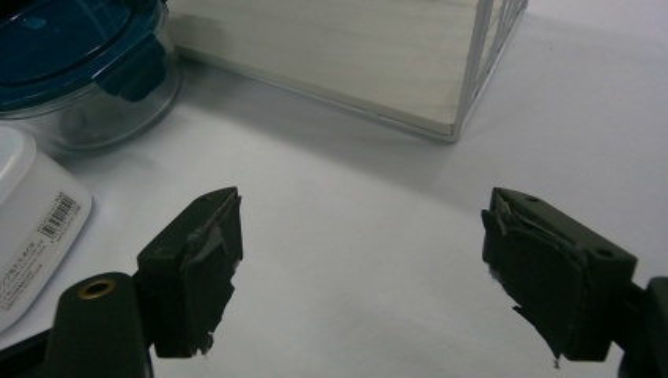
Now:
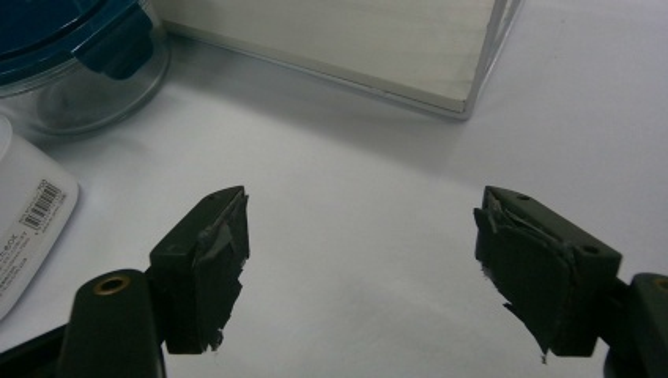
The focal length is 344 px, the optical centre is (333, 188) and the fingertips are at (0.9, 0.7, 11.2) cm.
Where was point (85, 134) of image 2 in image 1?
[101, 150]
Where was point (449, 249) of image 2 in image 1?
[441, 263]
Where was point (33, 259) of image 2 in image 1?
[48, 265]
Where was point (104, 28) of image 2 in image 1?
[122, 55]
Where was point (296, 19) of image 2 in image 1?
[300, 46]
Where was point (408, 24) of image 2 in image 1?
[402, 51]
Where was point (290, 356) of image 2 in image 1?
[277, 363]
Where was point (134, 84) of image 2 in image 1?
[147, 105]
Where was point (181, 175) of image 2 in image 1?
[187, 189]
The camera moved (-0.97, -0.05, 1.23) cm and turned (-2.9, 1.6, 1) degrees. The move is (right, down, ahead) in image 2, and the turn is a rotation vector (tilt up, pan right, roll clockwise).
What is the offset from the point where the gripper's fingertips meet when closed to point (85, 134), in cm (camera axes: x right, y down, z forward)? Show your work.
In image 1: (101, 150)
Lens distortion: small
Without the rotation = (101, 150) rotated by (2.9, -1.6, -1) degrees = (84, 136)
Shift in y = 136 - 134 = 2 px, too small to triangulate
Depth by eye ≈ 24.5 cm
Right of the camera = (x - centre x) × depth / focal length = (85 - 333) × 24.5 / 344 = -17.7 cm
Down from the camera = (y - centre y) × depth / focal length = (134 - 188) × 24.5 / 344 = -3.8 cm
Offset = (right, down, depth) - fingertips = (-17.7, -3.8, 24.5) - (0.9, 0.7, 11.2) = (-18.6, -4.5, 13.3) cm
Between the fingers? no
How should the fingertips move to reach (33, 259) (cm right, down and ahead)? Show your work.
In image 1: (48, 265)
Lens distortion: small
Without the rotation = (48, 265) rotated by (2.9, -1.6, -1) degrees = (36, 254)
Shift in y = 254 - 259 = -5 px, too small to triangulate
Depth by eye ≈ 18.7 cm
Right of the camera ≈ -16.5 cm
Down from the camera ≈ 3.9 cm
Offset = (right, down, depth) - fingertips = (-16.5, 3.9, 18.7) - (0.9, 0.7, 11.2) = (-17.4, 3.2, 7.5) cm
Between the fingers? no
